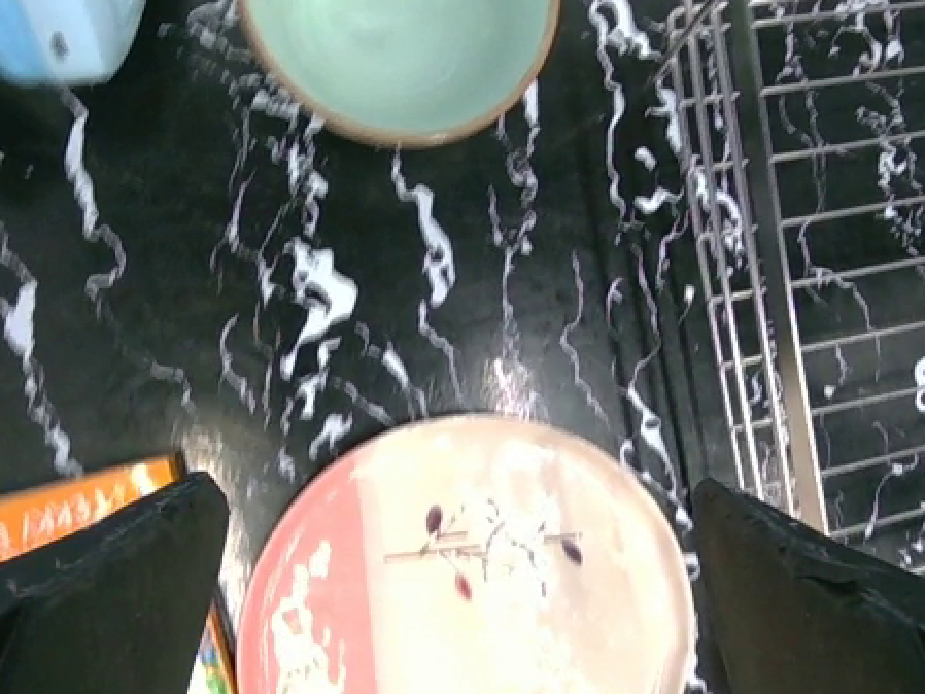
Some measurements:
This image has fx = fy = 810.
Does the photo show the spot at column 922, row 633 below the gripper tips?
yes
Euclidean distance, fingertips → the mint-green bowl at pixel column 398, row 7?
25.2 cm
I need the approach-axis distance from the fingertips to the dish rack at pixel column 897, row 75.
30.3 cm
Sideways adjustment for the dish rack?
21.6 cm to the right
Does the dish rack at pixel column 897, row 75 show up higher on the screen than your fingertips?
yes
